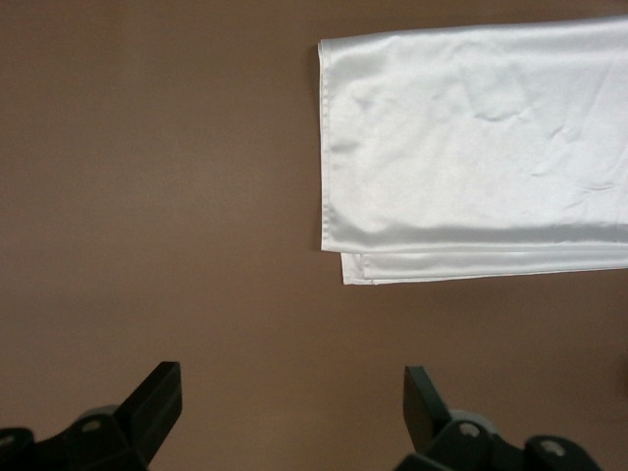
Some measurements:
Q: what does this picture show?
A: a piece of white fabric lies on a plain brown surface, with two black gripper fingers poking in at the bottom.
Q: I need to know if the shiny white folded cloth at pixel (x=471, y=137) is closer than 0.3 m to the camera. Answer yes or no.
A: no
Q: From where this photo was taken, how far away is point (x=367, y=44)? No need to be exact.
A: 0.53 m
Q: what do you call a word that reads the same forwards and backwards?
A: it's called a palindrome.
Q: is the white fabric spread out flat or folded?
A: folded up
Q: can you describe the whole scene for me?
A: the view looks onto a smooth brown surface that's mostly bare. a shiny white cloth sits at the upper right and runs out of the frame. the dark fingers of a gripper show at the bottom left and bottom right.
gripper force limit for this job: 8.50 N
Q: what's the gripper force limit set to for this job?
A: the gripper force limit is 8.50 N.
